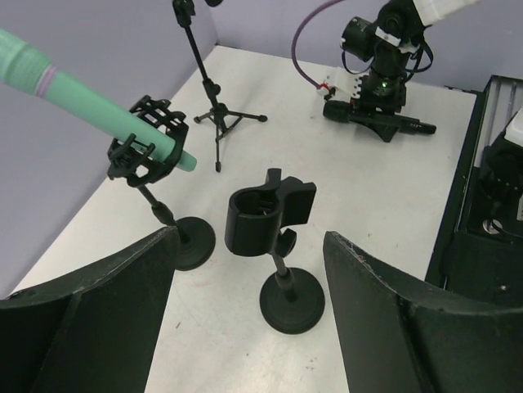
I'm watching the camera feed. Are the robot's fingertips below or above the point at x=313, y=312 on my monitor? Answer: above
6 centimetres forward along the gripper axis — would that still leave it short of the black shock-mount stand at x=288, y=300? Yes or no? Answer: yes
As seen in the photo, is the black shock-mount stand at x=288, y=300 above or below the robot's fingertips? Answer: below
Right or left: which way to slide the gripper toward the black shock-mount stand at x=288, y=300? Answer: right
